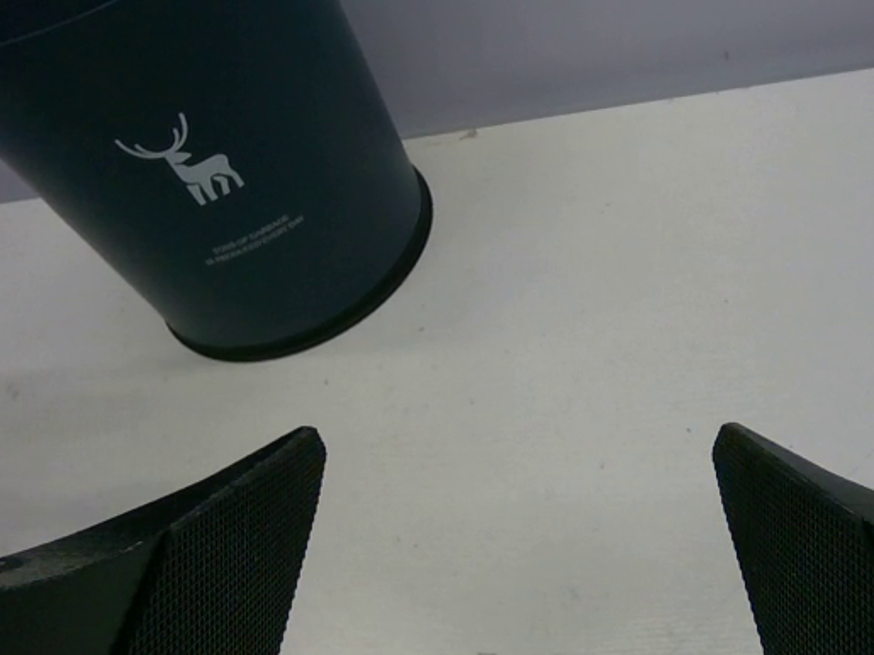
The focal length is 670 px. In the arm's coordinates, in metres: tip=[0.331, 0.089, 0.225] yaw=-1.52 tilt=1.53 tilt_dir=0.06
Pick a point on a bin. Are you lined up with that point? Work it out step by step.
Bin: at (223, 151)
Spot straight below the gripper: (625, 653)
Offset right in the picture ~ -0.178 m
Offset up in the picture ~ 0.222 m
Picture right, in the arm's axes = (cos(yaw), sin(yaw)) = (cos(-1.52), sin(-1.52)) = (0.051, -0.999)
Picture up, in the arm's axes = (-sin(yaw), cos(yaw)) = (0.999, 0.051)
Move = offset right * picture right + offset up * picture up = -0.178 * (0.051, -0.999) + 0.222 * (0.999, 0.051) = (0.213, 0.189) m
Goal = tip + move = (0.331, 0.089) + (0.213, 0.189) = (0.544, 0.278) m
Length of the move = sqrt(0.213**2 + 0.189**2) = 0.285 m
Lined up (within 0.02 m)? 0.285 >= 0.02, so no
